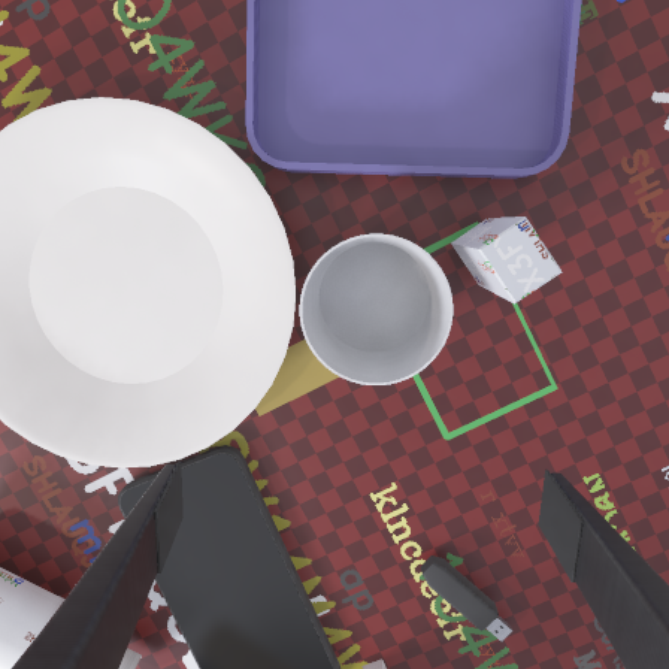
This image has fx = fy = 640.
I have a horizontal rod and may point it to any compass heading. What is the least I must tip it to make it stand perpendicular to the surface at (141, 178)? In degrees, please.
65

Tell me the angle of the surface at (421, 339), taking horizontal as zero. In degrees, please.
85

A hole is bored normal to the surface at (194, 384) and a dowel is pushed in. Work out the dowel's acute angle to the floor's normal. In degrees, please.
26

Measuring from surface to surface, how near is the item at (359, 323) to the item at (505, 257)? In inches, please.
0.5

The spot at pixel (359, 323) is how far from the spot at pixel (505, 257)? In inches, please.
3.8

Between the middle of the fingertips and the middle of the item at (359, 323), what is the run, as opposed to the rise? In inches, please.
1.0

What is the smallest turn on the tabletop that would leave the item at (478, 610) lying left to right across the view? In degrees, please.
42

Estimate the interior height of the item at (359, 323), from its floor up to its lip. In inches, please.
1.9

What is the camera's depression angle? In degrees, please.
80

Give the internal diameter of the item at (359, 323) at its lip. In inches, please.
2.3

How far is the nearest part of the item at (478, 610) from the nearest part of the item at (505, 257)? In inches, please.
5.4

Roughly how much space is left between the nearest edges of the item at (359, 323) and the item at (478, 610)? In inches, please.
4.2

